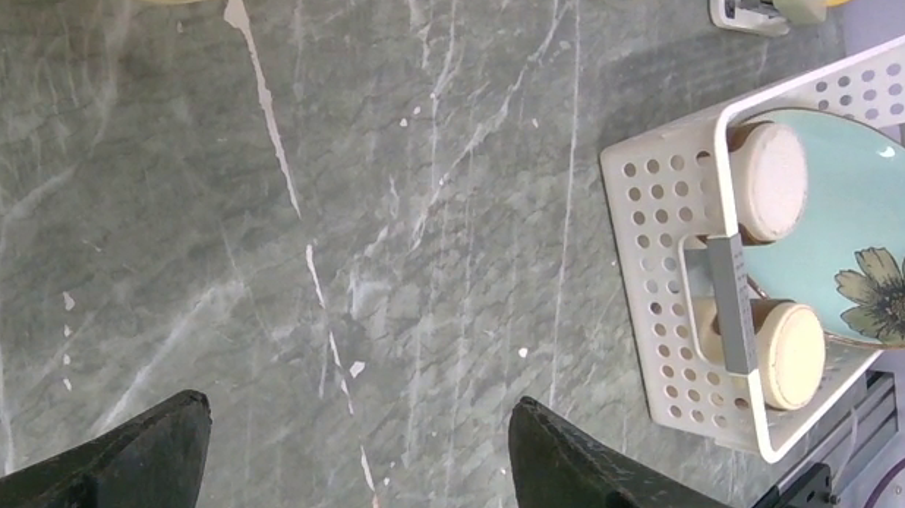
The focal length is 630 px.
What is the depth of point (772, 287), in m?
0.49
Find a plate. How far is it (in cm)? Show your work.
Location: (838, 267)
Edge pixels: (861, 123), (861, 344)
Apparent size = 344 − 123 = 221 px
Real size ≈ 15.9 cm
Distance = focal length × real size / apparent size = 630 × 15.9 / 221 = 45.3 cm
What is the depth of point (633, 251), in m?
0.40
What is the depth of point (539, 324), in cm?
37.3
